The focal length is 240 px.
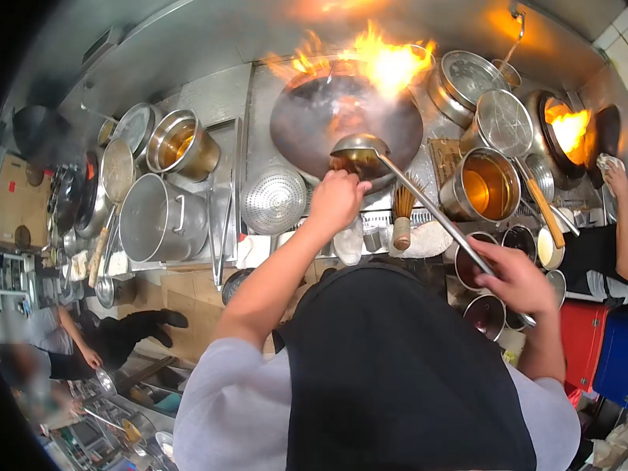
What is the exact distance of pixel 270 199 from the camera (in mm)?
858

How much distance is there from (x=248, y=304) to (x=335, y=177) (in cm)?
29.2

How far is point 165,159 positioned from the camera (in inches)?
30.05

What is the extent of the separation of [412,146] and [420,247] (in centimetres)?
32.0

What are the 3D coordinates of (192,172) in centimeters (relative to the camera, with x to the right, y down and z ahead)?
(-44.2, -21.8, 76.8)

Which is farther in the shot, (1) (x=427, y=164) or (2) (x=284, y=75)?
(1) (x=427, y=164)

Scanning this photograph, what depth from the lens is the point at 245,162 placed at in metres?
0.883

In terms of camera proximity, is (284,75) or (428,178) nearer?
(284,75)

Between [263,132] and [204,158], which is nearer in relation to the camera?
[204,158]

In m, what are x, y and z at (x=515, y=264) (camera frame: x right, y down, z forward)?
(0.288, 0.044, 0.257)

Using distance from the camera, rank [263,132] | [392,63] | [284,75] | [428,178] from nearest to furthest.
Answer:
[392,63] < [284,75] < [428,178] < [263,132]

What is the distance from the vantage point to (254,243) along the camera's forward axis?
2.529 feet

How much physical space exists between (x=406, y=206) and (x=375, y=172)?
16.2cm

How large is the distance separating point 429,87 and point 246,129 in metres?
0.787

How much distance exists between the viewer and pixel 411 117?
617 millimetres

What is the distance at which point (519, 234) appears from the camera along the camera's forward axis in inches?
24.65

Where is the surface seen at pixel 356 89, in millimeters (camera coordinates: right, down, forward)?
(130, -494, 699)

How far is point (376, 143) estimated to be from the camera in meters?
0.533

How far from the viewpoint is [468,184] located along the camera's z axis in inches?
27.75

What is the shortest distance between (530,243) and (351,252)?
2.136 feet

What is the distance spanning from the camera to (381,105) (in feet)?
2.181

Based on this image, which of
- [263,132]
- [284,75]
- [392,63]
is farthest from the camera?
[263,132]

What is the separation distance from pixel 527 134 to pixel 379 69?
581 mm
